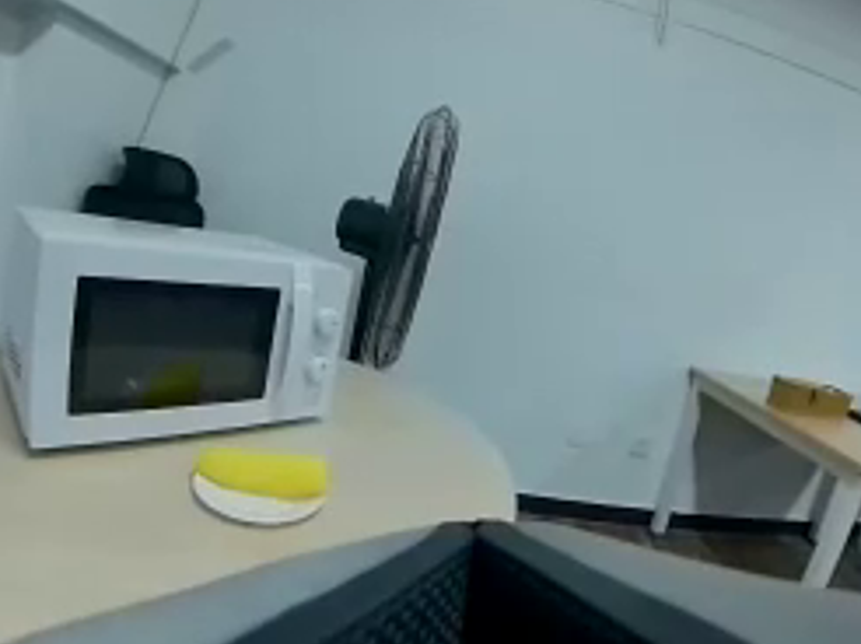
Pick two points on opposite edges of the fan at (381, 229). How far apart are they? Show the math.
Physical size: about 27.8 cm
Endpoints: (338, 217), (432, 244)
Size in the image = sqrt((432 - 338)^2 + (244 - 217)^2) = 98 px
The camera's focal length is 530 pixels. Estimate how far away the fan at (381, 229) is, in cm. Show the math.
Depth = focal length * physical size / size in the image = 530 * 27.8 / 98 = 150.3 cm
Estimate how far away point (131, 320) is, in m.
0.564
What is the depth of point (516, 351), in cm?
206.2
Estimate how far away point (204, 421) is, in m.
0.660
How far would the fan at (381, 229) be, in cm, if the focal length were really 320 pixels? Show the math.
Depth = focal length * physical size / size in the image = 320 * 27.8 / 98 = 90.8 cm
